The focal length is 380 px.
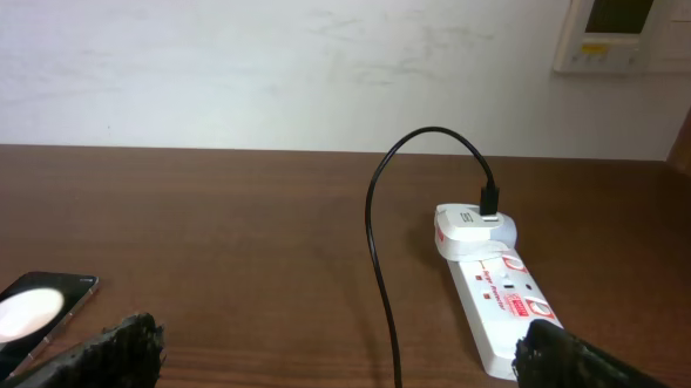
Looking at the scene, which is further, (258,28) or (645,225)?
(258,28)

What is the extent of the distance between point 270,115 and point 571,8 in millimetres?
452

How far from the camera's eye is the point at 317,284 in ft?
1.160

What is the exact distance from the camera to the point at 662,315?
33.3 centimetres

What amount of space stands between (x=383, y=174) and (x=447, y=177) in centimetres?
9.4

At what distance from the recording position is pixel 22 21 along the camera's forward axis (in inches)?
20.58

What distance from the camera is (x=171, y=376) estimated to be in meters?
0.266

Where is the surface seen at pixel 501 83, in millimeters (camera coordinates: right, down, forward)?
(235, -167, 575)

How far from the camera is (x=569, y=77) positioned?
1.871 ft

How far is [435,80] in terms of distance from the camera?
57.1cm

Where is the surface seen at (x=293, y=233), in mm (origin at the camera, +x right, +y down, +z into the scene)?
(-57, 44, 423)

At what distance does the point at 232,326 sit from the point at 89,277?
5.81 inches

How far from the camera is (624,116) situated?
60.2cm

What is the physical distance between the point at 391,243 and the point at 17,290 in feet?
1.138

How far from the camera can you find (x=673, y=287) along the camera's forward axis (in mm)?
364

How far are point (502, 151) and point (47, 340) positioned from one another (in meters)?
0.623

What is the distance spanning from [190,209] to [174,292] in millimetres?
146

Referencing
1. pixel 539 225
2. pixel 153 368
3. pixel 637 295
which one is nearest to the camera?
pixel 153 368

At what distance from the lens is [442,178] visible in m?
0.552

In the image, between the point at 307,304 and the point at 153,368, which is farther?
the point at 307,304

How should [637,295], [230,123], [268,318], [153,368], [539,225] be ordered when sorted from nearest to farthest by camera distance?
[153,368] < [268,318] < [637,295] < [539,225] < [230,123]

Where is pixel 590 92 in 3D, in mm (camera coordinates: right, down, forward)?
(375, -156, 581)

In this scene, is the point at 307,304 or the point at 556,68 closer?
the point at 307,304
